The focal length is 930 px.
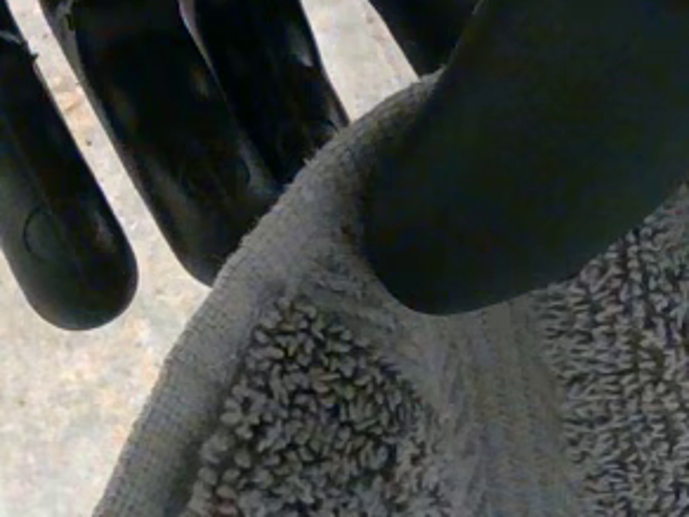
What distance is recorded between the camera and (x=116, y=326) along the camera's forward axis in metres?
0.687

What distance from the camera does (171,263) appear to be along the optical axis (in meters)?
0.696

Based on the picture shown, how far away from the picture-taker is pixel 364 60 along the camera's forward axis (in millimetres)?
726

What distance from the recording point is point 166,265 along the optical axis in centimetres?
69.5

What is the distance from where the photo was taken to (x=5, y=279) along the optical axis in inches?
26.71
